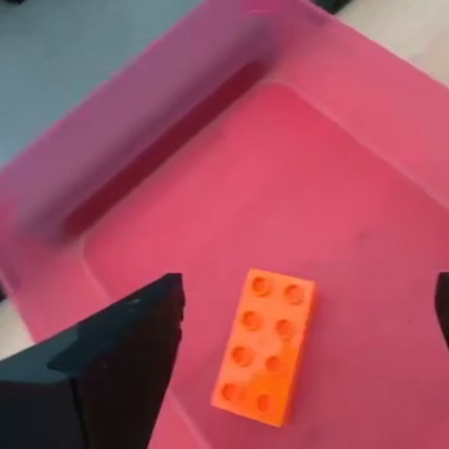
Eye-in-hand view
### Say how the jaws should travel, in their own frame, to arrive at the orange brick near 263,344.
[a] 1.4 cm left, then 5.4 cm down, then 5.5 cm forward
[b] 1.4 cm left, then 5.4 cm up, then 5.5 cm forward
a

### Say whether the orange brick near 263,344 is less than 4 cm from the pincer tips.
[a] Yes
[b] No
b

